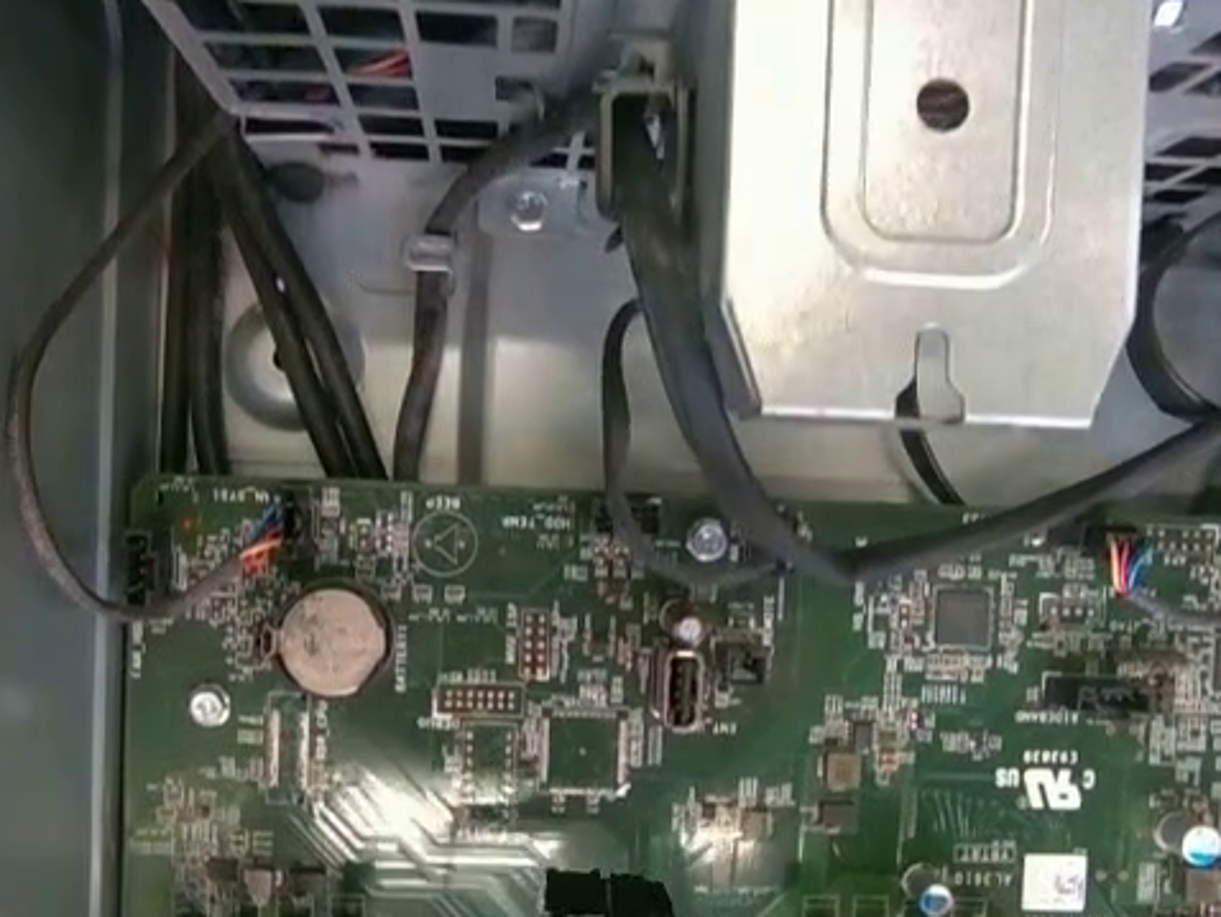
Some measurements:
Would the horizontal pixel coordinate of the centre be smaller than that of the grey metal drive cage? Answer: Yes.
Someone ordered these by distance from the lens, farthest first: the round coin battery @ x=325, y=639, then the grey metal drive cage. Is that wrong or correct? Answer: Correct.
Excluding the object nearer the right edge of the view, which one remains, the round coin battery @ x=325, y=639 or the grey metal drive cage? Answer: The round coin battery.
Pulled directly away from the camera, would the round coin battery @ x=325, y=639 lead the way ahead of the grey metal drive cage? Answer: Yes.
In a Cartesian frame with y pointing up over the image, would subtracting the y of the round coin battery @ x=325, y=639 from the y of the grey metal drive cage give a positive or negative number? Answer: Positive.
